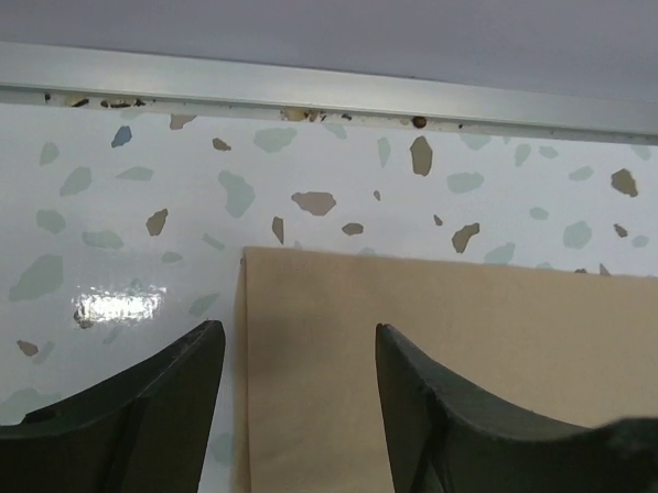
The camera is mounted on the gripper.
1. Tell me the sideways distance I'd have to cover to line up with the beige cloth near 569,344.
Around 0.143m to the right.
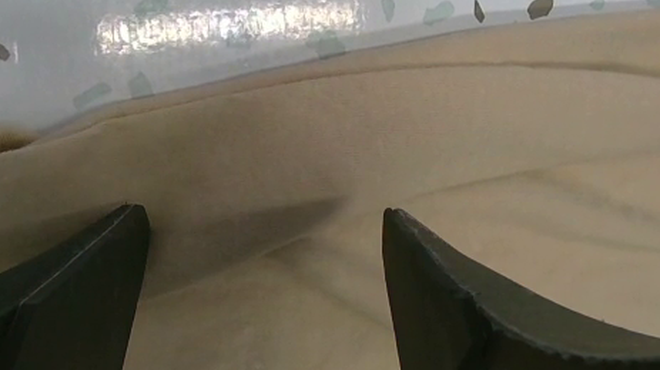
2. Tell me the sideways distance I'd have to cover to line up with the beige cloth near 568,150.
Around 0.117m to the right.
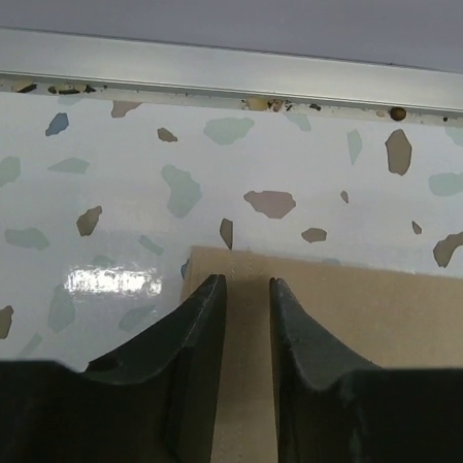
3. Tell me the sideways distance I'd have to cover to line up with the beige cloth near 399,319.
Around 0.063m to the right.
